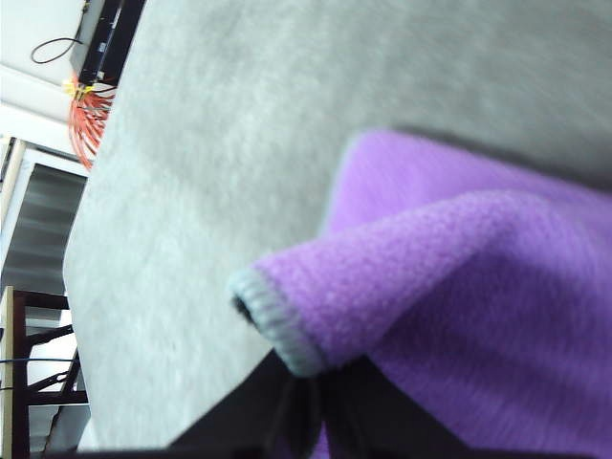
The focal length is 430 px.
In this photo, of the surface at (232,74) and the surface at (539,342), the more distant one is the surface at (232,74).
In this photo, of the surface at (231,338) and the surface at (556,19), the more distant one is the surface at (231,338).
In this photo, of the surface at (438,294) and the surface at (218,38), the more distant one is the surface at (218,38).
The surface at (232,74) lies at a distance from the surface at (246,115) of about 56 mm.
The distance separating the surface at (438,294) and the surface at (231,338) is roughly 177 mm.
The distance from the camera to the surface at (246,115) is 320 mm.
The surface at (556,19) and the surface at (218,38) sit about 311 mm from each other.
